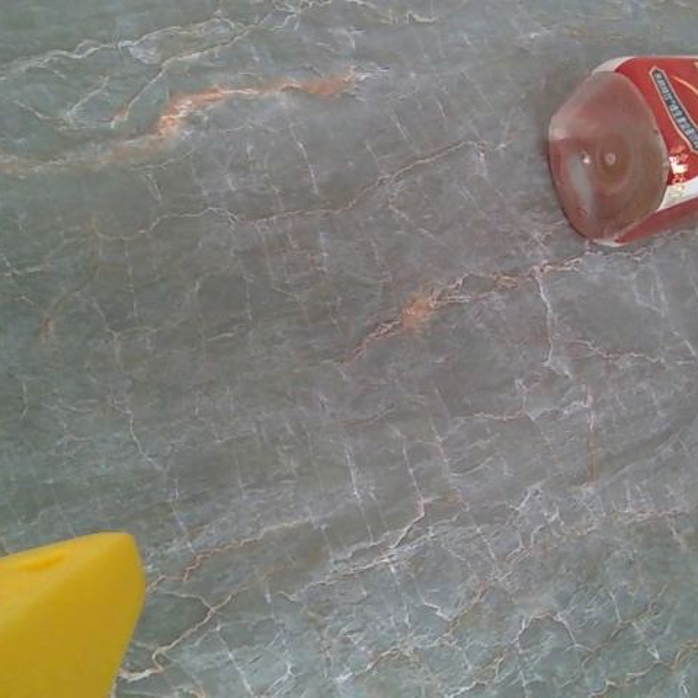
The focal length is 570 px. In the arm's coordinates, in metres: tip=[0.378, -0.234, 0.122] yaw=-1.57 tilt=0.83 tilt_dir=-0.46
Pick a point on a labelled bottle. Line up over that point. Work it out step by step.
Labelled bottle: at (662, 138)
Where the gripper would land: (289, 537)
Error right in the image: about 0.117 m
Error up in the image: about 0.140 m
Image right, in the arm's axes = (cos(yaw), sin(yaw)) = (cos(-1.57), sin(-1.57)) = (0.001, -1.000)
Image up, in the arm's axes = (-sin(yaw), cos(yaw)) = (1.000, 0.001)
Move = error right * image right + error up * image up = 0.117 * (0.001, -1.000) + 0.140 * (1.000, 0.001) = (0.140, -0.117) m
Target = tip + move = (0.378, -0.234) + (0.140, -0.117) = (0.518, -0.351) m
Distance to move = sqrt(0.140^2 + (-0.117)^2) = 0.182 m
Lined up before the move (within 0.02 m)? 0.182 >= 0.02, so no
